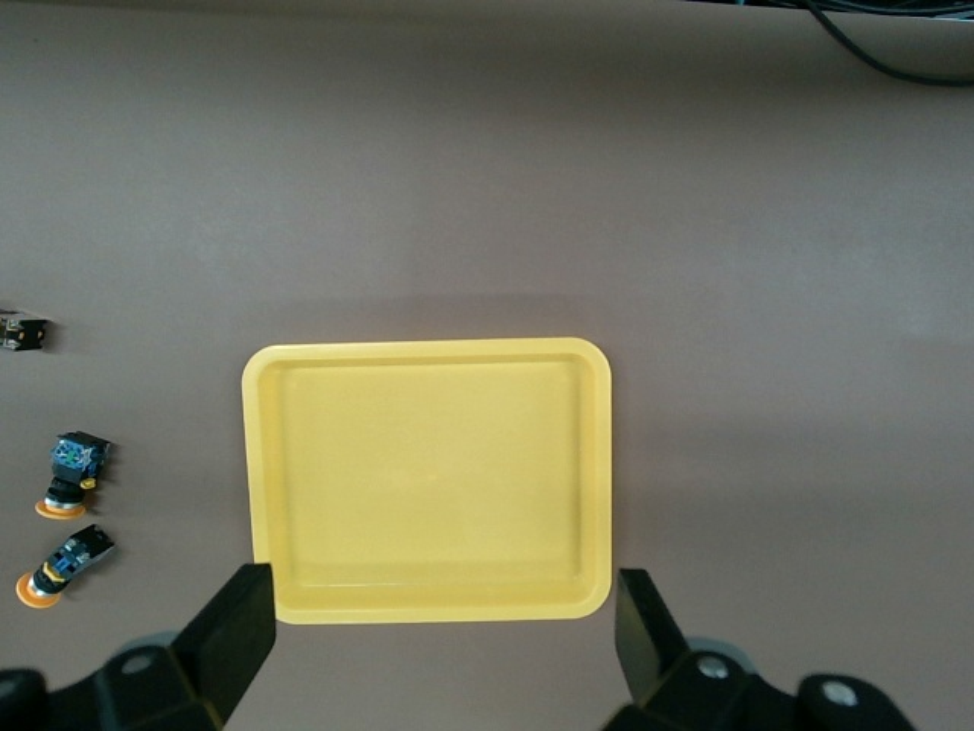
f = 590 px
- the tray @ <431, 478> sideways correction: Left by 42mm
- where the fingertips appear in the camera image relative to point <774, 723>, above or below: Above
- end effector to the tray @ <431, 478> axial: 393mm
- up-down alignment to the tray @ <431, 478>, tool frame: Down by 93mm
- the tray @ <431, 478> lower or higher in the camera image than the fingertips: Higher
